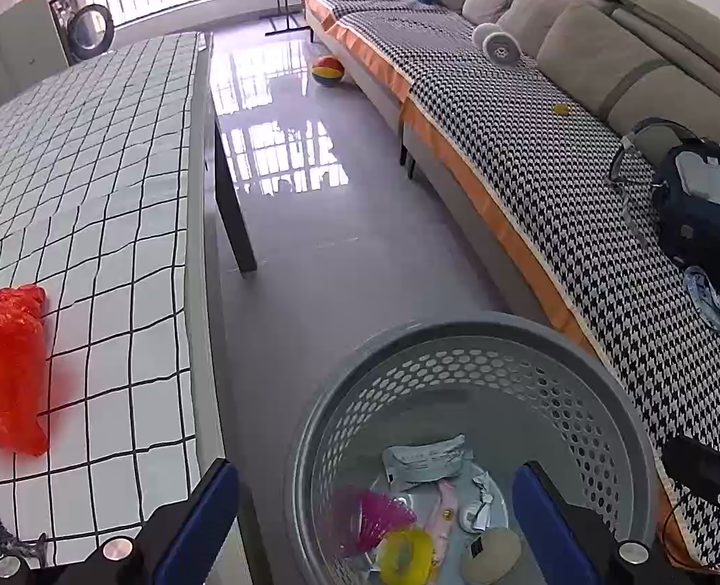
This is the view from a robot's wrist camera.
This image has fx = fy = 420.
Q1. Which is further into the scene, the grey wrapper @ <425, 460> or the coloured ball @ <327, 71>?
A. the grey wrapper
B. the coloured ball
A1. B

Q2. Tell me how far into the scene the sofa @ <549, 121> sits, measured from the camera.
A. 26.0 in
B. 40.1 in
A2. B

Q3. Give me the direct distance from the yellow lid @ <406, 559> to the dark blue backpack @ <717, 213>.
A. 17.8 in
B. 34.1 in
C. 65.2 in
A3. B

